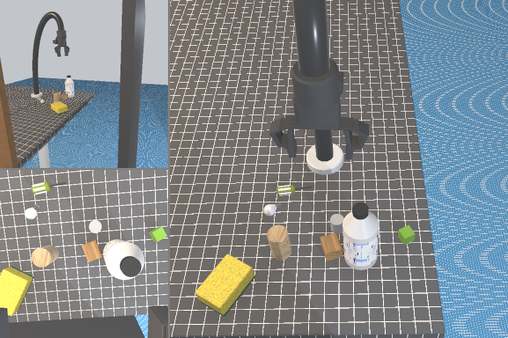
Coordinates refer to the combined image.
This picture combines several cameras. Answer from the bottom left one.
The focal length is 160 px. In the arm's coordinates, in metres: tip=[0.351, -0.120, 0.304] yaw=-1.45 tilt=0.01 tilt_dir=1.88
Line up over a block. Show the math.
Block: at (92, 251)
Going straight down, the gripper lands at: (91, 255)
Offset right in the image ≈ 0.001 m
Offset up in the image ≈ 0.010 m
Image right, in the arm's axes = (cos(yaw), sin(yaw)) = (cos(-1.45), sin(-1.45)) = (0.121, -0.993)
Image up, in the arm's axes = (-sin(yaw), cos(yaw)) = (0.993, 0.121)
Move = offset right × image right + offset up × image up = 0.001 × (0.121, -0.993) + 0.010 × (0.993, 0.121) = (0.010, 0.000) m
Target = tip + move = (0.351, -0.120) + (0.010, 0.000) = (0.361, -0.120) m
Length of the move = √(0.010² + 0.000²) = 0.010 m
Already lined up (within 0.02 m)? 0.010 < 0.02, so yes
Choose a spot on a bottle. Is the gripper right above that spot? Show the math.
Bottle: at (127, 263)
Going straight down, the gripper lands at: (91, 255)
Offset right in the image ≈ 0.057 m
Offset up in the image ≈ 0.007 m, after correcting for the viewing angle (in raw pixels, the point is below the landing spot)
Image right, in the arm's axes = (cos(yaw), sin(yaw)) = (cos(-1.45), sin(-1.45)) = (0.121, -0.993)
Image up, in the arm's axes = (-sin(yaw), cos(yaw)) = (0.993, 0.121)
Move = offset right × image right + offset up × image up = 0.057 × (0.121, -0.993) + 0.007 × (0.993, 0.121) = (0.014, -0.056) m
Target = tip + move = (0.351, -0.120) + (0.014, -0.056) = (0.365, -0.176) m
Length of the move = √(0.014² + (-0.056)²) = 0.058 m
Lined up (within 0.02 m)? 0.058 ≥ 0.02, so no
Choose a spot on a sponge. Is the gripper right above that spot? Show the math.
Sponge: at (11, 290)
Going straight down, the gripper lands at: (91, 255)
Offset right in the image ≈ -0.191 m
Offset up in the image ≈ -0.080 m
Image right, in the arm's axes = (cos(yaw), sin(yaw)) = (cos(-1.45), sin(-1.45)) = (0.121, -0.993)
Image up, in the arm's axes = (-sin(yaw), cos(yaw)) = (0.993, 0.121)
Move = offset right × image right + offset up × image up = -0.191 × (0.121, -0.993) + (-0.080) × (0.993, 0.121) = (-0.103, 0.180) m
Target = tip + move = (0.351, -0.120) + (-0.103, 0.180) = (0.248, 0.060) m
Length of the move = √((-0.103)² + 0.180²) = 0.207 m
Lined up (within 0.02 m)? 0.207 ≥ 0.02, so no
